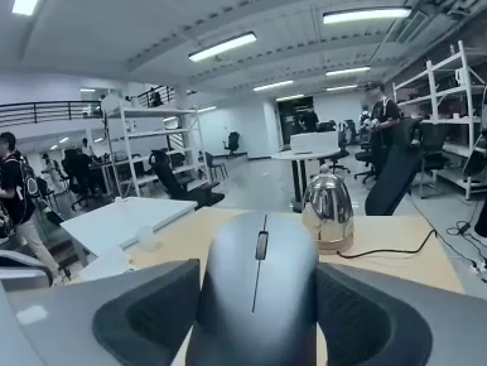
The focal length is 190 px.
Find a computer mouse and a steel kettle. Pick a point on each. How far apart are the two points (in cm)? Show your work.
Computer mouse: at (240, 309), depth ≈ 7.9 cm
Steel kettle: at (327, 216), depth ≈ 48.5 cm
Gap across the image ≈ 19.9 cm
Depth gap = 48.5 − 7.9 = 40.6 cm
Straight-line distance = √(gap across the image² + depth gap²) = √(19.9² + 40.6²) = 45.2 cm
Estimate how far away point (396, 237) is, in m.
0.487
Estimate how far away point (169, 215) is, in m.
0.929
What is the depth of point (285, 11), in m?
2.376
